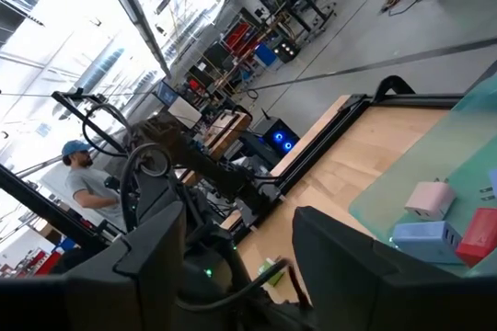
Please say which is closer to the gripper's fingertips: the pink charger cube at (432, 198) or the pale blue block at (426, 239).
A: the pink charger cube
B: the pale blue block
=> B
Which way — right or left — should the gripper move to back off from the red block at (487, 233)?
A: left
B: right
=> A
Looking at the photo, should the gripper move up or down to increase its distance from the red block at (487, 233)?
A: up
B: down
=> A
